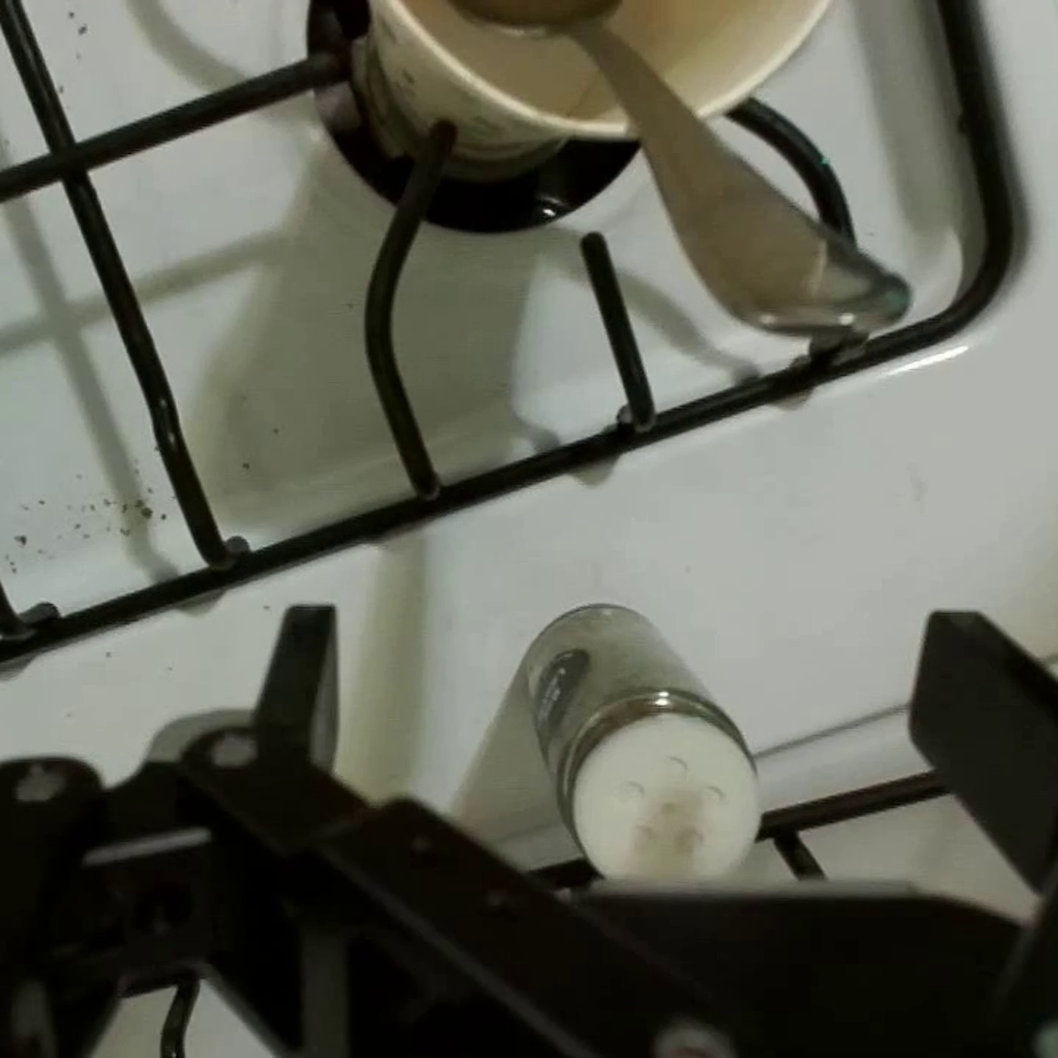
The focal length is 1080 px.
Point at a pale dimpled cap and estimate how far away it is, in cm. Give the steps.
Pixel: (669, 776)
Edge pixels: (572, 797), (757, 797)
Size in the image = 757 - 572 = 185 px
Physical size ≈ 3.8 cm
Depth = focal length · physical size / size in the image = 1080 · 3.8 / 185 = 22.2 cm
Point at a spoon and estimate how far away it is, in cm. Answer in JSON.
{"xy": [786, 274], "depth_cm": 13.7}
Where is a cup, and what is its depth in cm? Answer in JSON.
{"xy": [487, 97], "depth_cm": 17.8}
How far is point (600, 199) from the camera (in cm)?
30.6
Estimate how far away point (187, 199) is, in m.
0.30
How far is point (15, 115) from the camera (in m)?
0.30
